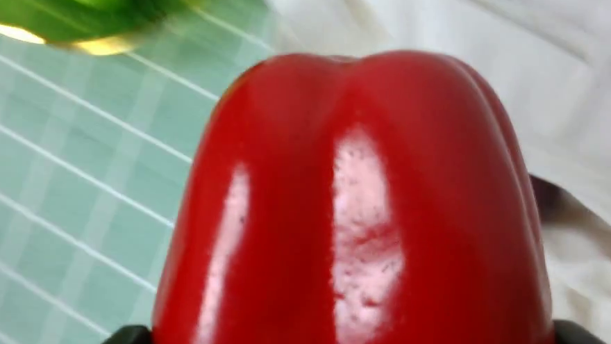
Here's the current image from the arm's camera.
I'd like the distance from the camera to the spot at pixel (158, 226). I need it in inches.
roughly 16 in
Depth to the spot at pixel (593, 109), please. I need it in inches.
roughly 13 in
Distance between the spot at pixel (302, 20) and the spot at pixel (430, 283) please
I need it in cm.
roughly 31 cm
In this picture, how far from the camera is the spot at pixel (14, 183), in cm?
roughly 45 cm
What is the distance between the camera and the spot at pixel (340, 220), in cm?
roughly 9 cm
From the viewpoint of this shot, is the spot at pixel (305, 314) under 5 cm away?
nope
